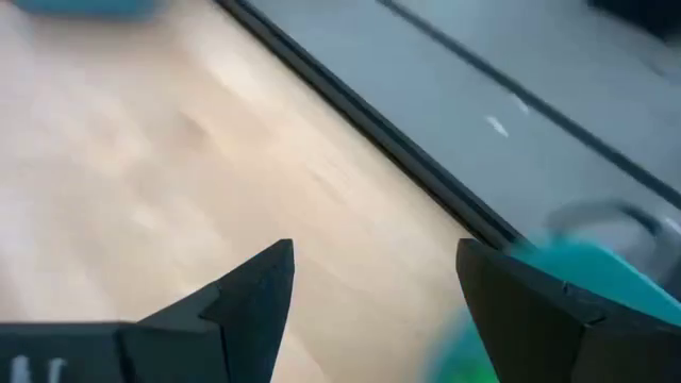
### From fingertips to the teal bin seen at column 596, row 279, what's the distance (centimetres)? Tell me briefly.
About 17.2 cm straight-line.

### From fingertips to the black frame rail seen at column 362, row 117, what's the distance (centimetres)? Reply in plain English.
About 22.5 cm from the black frame rail seen at column 362, row 117.

